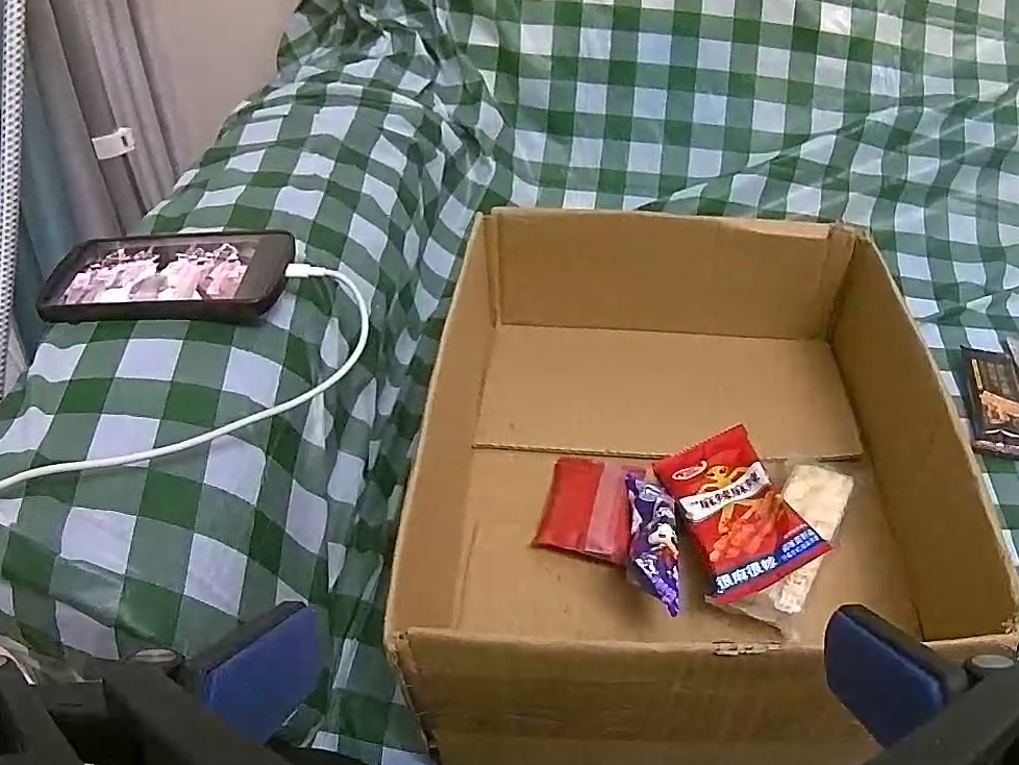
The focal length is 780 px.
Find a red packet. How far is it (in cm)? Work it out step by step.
Position in the image: (586, 514)
Endpoints: (547, 497), (629, 515)
Apparent span = sqrt((629 - 547)^2 + (515 - 497)^2) = 84 px
True span ≈ 5.0 cm
Distance from the camera = focal length * true span / apparent span = 780 * 5.0 / 84 = 46.4 cm
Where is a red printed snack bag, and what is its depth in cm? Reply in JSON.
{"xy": [747, 533], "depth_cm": 41.2}
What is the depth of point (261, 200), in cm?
48.3
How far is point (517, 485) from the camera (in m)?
0.479
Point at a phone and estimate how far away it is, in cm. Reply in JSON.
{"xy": [232, 273], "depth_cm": 40.5}
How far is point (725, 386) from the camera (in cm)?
54.9
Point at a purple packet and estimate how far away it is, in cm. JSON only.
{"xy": [654, 565], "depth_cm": 38.4}
